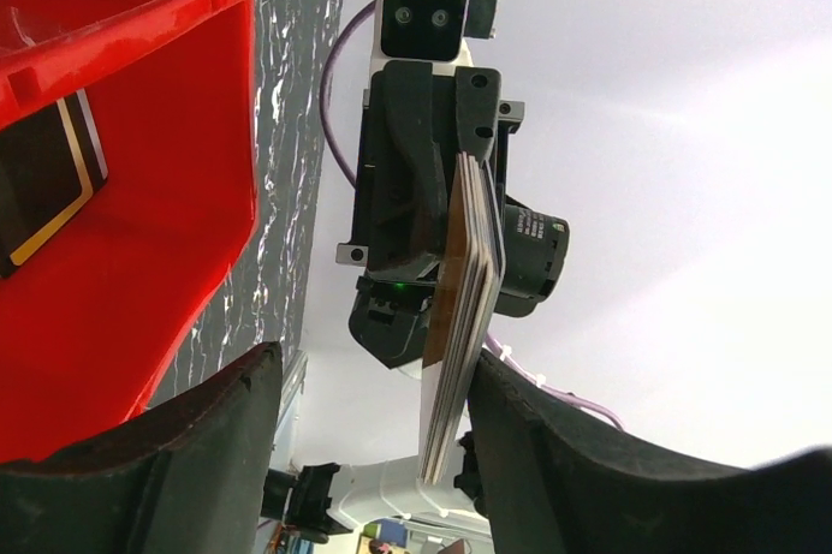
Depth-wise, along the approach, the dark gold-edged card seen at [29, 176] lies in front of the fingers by 0.081 m.
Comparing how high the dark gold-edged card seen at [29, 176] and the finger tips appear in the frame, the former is higher.
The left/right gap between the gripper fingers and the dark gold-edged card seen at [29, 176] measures 0.134 m left.
